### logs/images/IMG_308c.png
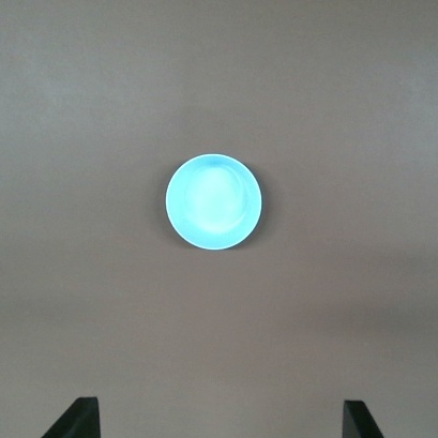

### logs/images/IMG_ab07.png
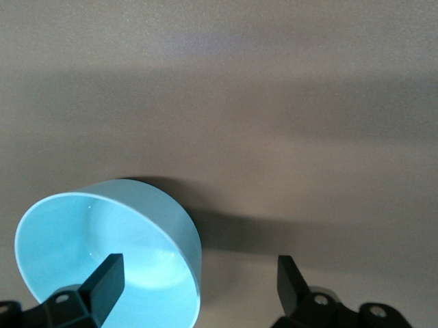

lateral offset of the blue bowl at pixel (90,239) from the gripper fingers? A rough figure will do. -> Left by 9 centimetres.
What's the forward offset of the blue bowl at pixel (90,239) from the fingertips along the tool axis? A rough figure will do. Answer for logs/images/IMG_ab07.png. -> 4 centimetres.
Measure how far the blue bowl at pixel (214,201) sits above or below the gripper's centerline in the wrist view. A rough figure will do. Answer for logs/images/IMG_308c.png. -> Up by 9 centimetres.
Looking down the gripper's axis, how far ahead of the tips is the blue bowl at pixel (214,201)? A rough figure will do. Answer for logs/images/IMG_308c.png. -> 41 centimetres.
